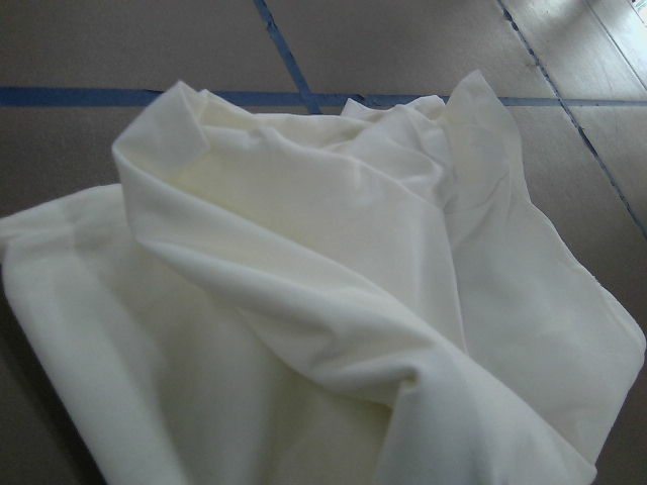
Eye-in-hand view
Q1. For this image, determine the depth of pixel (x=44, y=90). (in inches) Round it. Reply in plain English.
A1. 8 inches.

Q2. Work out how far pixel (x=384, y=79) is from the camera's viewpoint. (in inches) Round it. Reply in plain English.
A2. I'd say 16 inches.

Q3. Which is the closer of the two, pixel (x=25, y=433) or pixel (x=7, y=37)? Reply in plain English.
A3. That's pixel (x=25, y=433).

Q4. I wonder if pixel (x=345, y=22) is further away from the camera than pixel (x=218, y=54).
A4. Yes

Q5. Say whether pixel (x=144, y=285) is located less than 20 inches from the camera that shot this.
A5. Yes

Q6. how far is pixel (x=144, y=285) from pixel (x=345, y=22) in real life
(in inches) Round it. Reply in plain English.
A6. The distance is about 13 inches.

